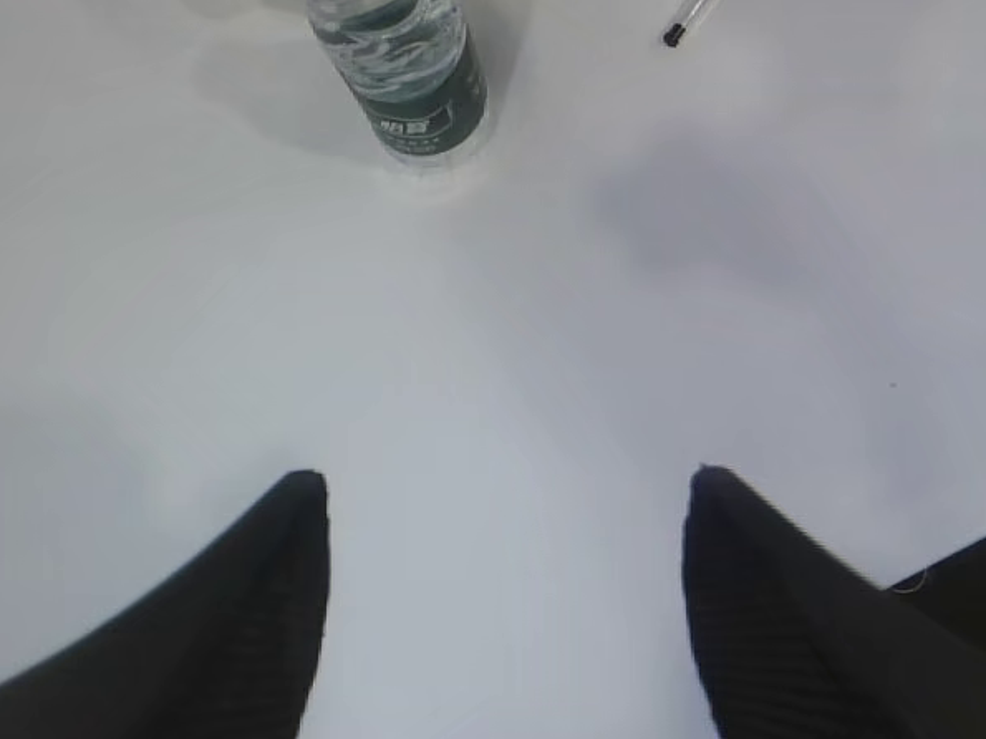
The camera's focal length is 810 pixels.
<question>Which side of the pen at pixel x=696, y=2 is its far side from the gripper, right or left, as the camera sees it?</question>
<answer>right</answer>
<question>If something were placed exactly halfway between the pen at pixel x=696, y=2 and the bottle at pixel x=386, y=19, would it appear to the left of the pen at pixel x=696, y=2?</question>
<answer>yes</answer>
